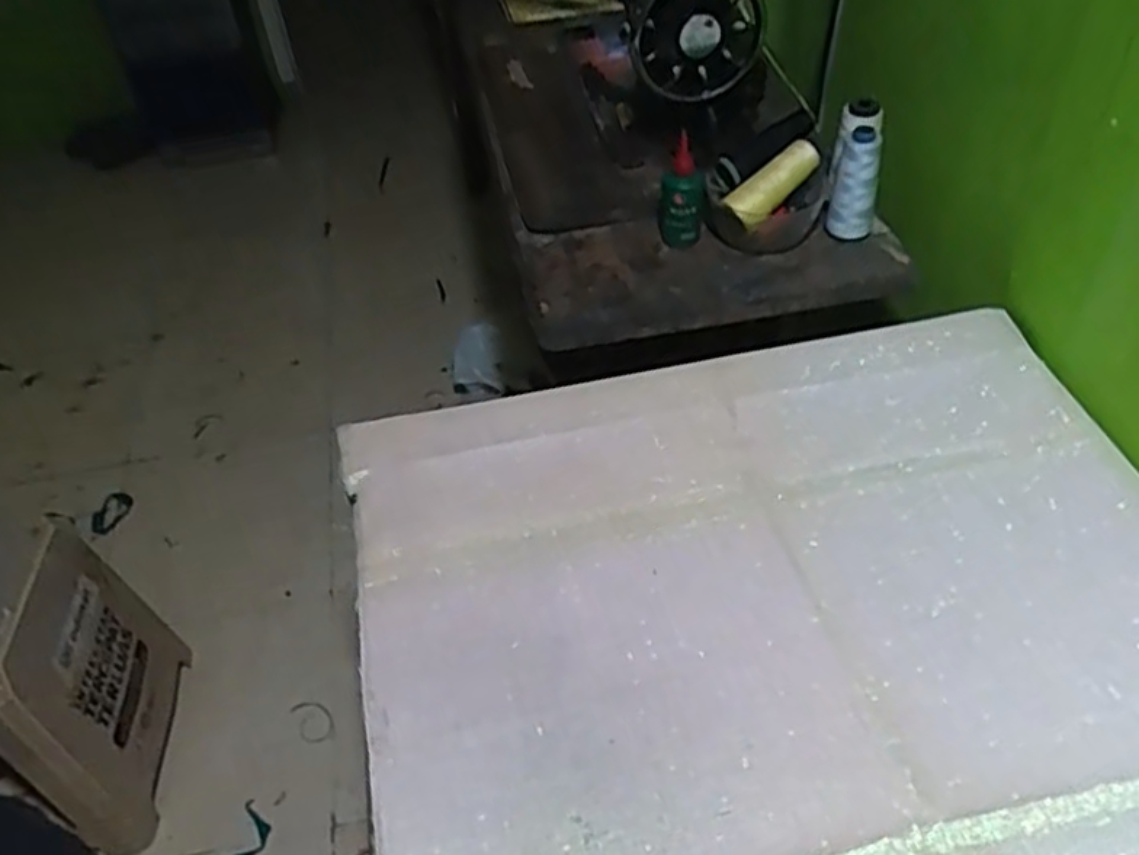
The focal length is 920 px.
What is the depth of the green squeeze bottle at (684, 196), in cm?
94.4
